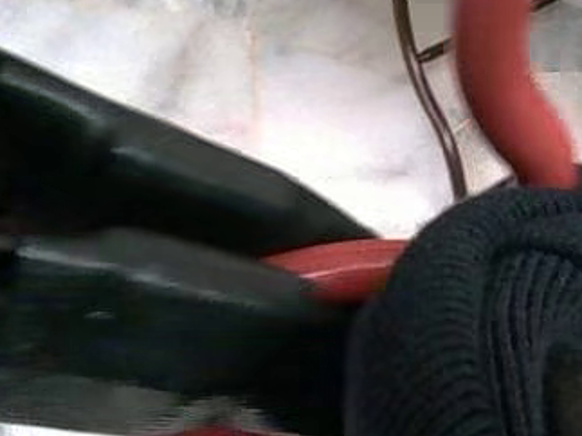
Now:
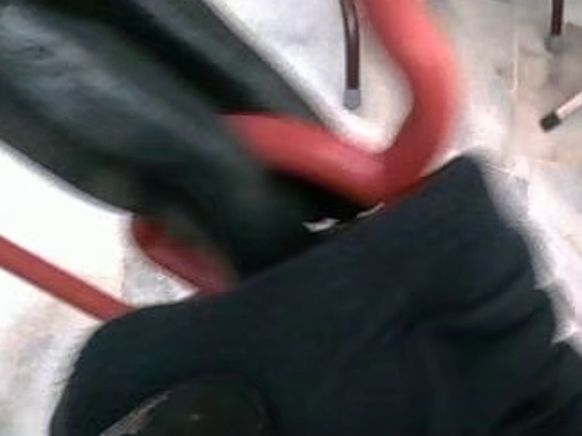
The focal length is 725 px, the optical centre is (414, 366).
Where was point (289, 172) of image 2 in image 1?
moved
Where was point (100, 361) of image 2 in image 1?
moved
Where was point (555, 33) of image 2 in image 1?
out of view
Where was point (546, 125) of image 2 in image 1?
out of view
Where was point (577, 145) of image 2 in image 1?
out of view
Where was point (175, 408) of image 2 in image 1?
on the gripper
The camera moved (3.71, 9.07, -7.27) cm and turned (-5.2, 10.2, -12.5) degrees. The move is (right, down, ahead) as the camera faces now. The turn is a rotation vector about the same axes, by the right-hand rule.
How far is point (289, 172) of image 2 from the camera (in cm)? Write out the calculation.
Match in image 1: it moved, so can't triangulate
Depth ≈ 10.8 cm
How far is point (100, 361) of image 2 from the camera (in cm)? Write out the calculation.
Match in image 1: it moved, so can't triangulate
Depth ≈ 10.0 cm
